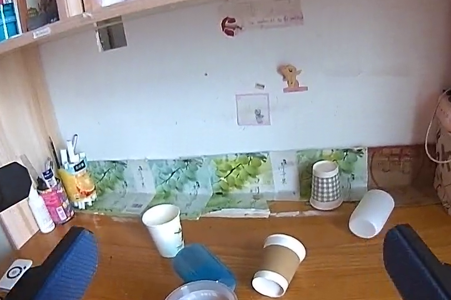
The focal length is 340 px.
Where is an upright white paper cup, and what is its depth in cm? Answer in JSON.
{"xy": [163, 228], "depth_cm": 57.9}
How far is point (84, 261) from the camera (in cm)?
10.0
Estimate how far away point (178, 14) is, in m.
0.679
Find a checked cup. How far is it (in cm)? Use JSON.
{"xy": [326, 184], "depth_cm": 66.4}
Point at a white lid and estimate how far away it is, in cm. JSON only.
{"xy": [285, 243], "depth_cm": 50.8}
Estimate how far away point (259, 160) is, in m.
0.760
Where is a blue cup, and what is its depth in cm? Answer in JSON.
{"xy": [204, 265], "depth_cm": 49.6}
